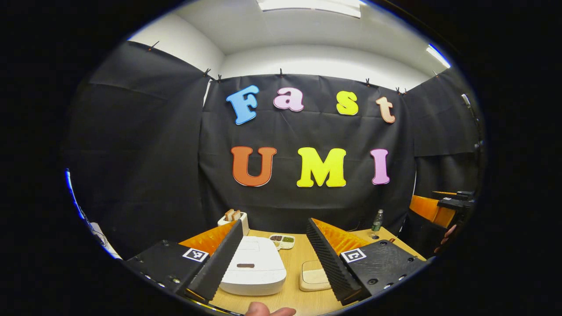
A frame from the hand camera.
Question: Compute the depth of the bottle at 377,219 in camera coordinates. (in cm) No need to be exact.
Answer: 59

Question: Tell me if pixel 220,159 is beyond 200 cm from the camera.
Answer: No

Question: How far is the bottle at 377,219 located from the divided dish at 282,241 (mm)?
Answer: 565

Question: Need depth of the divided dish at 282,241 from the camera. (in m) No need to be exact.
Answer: 0.65

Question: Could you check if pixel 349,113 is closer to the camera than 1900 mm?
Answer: Yes

